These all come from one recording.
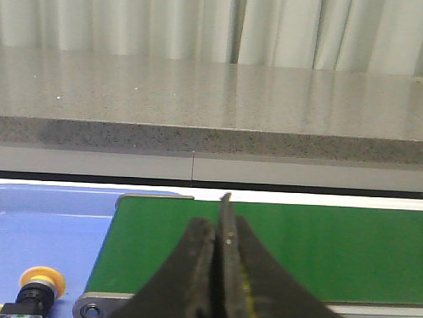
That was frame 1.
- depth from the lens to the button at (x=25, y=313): 32.9 cm
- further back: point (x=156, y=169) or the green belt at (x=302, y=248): point (x=156, y=169)
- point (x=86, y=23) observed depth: 103.6 cm
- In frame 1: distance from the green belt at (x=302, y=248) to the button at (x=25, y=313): 22.9 cm
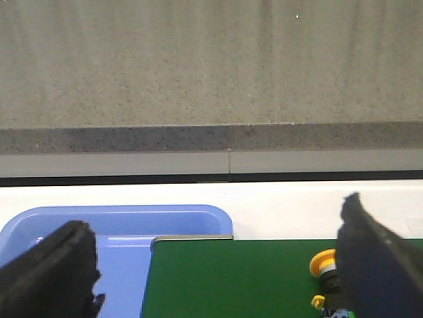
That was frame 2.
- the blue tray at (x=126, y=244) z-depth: 48.5 cm
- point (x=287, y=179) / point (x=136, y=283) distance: 24.7 cm
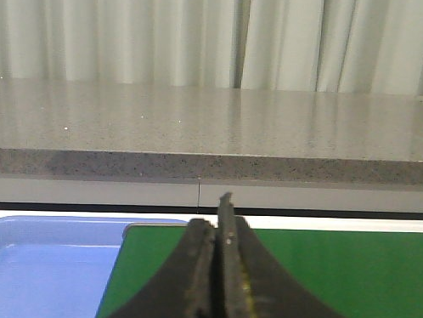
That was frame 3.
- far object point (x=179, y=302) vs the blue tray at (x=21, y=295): the blue tray at (x=21, y=295)
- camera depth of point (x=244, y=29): 102.9 cm
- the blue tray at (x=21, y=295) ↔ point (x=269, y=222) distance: 32.5 cm
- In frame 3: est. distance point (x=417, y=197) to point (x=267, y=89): 54.5 cm
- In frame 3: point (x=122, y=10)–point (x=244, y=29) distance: 29.7 cm
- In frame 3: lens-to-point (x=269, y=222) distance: 59.8 cm
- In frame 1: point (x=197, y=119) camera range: 61.4 cm
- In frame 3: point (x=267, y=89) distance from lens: 108.4 cm
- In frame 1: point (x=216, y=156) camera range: 60.3 cm
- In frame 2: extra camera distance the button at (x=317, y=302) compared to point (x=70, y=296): 24.1 cm
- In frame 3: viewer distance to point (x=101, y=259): 49.5 cm
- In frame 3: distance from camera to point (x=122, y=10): 100.4 cm
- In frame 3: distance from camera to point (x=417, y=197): 61.8 cm
